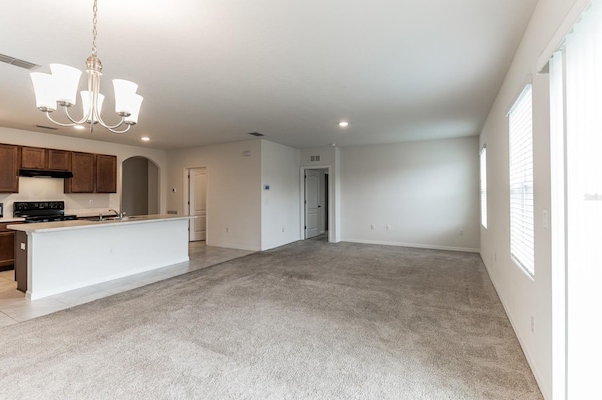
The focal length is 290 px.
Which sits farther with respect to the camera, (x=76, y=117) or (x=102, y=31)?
(x=76, y=117)

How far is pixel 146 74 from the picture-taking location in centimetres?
300

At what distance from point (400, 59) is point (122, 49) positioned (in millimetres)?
2527

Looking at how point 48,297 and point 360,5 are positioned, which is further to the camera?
point 48,297

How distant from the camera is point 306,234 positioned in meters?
8.24

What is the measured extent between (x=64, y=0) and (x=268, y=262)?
447cm

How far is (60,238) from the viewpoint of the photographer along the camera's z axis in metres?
3.78

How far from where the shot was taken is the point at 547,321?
1.78m

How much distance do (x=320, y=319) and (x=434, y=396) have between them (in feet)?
4.24

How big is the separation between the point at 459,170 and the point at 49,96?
6945mm

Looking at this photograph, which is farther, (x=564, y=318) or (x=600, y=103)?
(x=564, y=318)

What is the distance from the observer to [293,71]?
296cm

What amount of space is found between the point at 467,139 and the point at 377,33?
16.9 ft

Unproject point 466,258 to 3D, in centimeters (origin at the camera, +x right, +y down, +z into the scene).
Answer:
(330, 116, 572)

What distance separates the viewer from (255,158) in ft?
21.3

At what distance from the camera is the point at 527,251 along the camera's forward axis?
2.37 m

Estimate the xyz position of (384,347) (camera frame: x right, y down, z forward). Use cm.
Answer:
(70, 124, 241)

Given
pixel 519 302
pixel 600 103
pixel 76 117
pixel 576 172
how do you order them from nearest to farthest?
pixel 600 103 < pixel 576 172 < pixel 519 302 < pixel 76 117

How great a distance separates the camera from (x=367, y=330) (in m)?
2.71

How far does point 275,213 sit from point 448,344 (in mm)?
5038

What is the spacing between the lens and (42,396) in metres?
1.79

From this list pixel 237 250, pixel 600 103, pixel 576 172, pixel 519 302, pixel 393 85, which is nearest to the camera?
pixel 600 103

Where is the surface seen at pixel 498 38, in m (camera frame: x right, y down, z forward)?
(1.65, -1.35, 2.38)
